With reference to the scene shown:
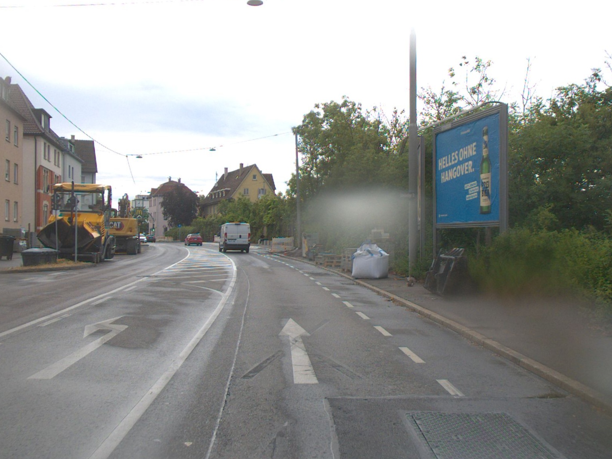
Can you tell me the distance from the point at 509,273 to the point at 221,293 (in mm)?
6868

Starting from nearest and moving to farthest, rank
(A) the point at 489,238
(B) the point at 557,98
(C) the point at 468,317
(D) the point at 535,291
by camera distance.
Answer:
1. (C) the point at 468,317
2. (D) the point at 535,291
3. (A) the point at 489,238
4. (B) the point at 557,98

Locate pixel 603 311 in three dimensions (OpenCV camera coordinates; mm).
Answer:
(4460, 1168, 9742)

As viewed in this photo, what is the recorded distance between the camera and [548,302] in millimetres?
11278

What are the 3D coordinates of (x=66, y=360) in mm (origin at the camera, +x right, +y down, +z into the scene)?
(-2777, 1447, 7553)

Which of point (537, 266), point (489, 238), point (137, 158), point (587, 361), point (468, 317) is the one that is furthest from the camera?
point (137, 158)

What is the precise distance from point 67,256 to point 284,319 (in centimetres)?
2118

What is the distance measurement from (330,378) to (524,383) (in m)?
2.00

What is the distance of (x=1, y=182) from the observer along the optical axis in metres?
45.5

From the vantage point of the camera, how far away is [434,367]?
745 centimetres

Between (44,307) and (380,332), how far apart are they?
6.89m

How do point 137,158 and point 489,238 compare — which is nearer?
point 489,238

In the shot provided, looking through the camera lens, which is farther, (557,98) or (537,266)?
(557,98)

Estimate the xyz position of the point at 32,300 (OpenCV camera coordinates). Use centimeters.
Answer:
(-586, 144, 1395)

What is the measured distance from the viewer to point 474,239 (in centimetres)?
1779

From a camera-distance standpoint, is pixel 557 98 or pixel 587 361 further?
pixel 557 98

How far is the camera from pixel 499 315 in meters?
11.5

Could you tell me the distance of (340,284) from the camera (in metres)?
19.7

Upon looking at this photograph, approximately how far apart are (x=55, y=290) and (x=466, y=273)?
10020mm

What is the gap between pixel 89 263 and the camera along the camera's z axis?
28.7m

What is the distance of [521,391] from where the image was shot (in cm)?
637

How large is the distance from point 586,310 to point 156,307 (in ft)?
25.7

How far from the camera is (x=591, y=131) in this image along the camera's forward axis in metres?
16.6
